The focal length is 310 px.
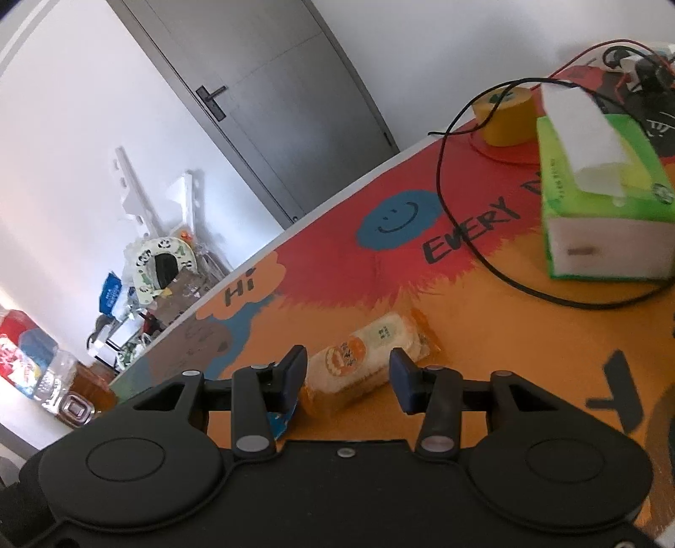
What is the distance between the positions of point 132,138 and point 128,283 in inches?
31.59

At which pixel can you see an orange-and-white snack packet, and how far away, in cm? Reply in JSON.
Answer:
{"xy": [368, 358], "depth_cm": 19.3}

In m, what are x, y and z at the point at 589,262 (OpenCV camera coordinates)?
(0.149, -0.009, 0.151)

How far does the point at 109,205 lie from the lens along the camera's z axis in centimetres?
142.3

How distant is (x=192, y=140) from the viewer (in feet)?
4.735

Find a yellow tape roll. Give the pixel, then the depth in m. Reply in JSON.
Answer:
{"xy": [506, 119], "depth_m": 0.280}

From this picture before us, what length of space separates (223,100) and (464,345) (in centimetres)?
172.1

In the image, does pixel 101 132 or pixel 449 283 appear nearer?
pixel 449 283

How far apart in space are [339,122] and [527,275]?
1733mm

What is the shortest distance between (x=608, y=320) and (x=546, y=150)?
0.119 metres

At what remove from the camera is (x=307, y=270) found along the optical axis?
34.1cm

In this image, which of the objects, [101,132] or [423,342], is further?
[101,132]

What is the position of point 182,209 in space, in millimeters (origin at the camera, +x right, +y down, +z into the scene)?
(-917, -379, 1552)

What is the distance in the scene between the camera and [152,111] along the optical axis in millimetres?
1269

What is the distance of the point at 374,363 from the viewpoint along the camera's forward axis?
0.188m

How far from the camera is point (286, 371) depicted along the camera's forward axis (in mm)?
104

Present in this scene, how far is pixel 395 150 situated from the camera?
184.2 cm

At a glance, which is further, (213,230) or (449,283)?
(213,230)

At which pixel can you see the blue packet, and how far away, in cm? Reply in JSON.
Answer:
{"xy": [281, 420], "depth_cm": 20.3}

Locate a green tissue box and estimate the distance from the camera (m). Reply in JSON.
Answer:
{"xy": [604, 201], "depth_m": 0.123}

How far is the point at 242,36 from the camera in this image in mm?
1226

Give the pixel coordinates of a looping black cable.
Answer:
(439, 182)
